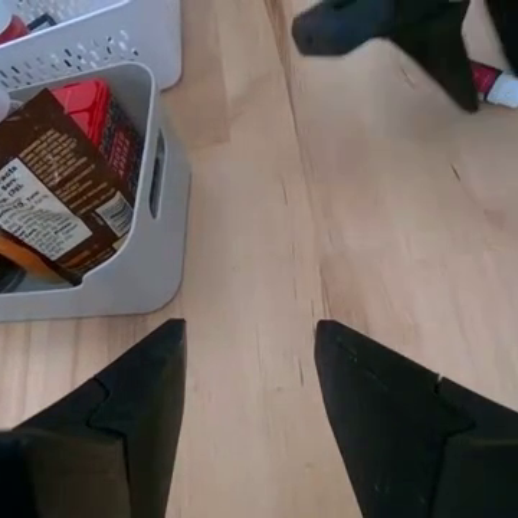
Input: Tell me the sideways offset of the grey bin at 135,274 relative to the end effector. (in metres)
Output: 0.050 left
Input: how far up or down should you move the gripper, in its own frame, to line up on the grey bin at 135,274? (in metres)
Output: 0.034 down
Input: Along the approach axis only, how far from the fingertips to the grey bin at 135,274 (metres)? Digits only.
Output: 0.133
